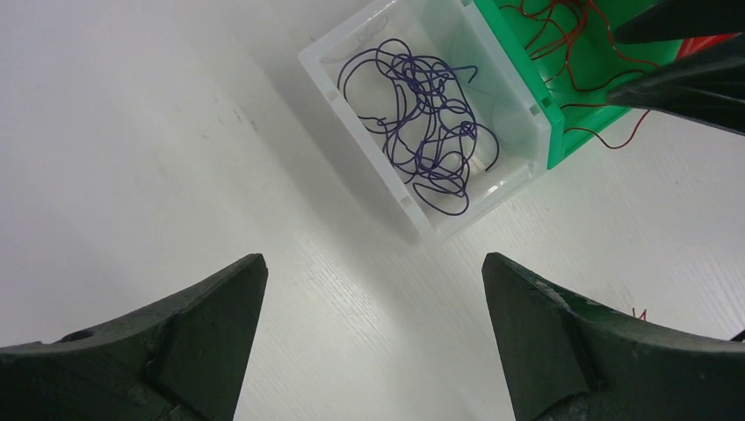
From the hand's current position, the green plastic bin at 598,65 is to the right.
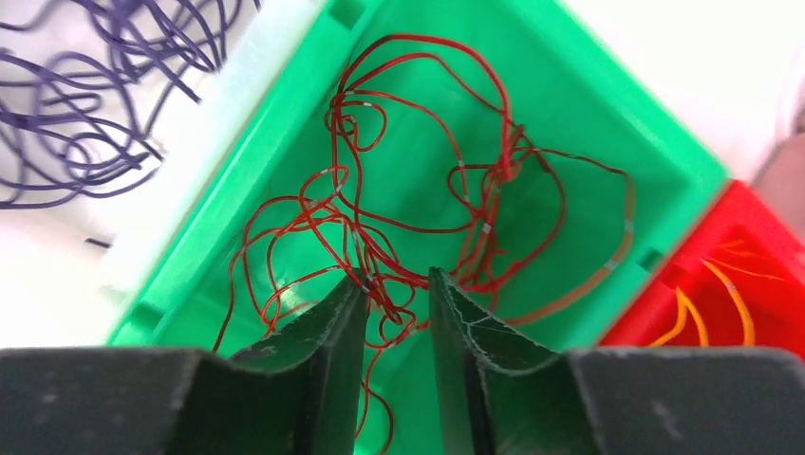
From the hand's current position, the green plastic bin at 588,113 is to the right.
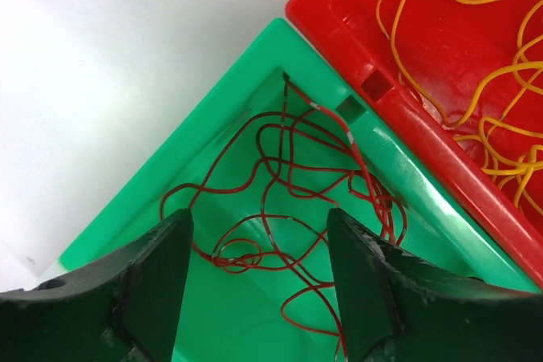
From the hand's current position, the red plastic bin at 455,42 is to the right.
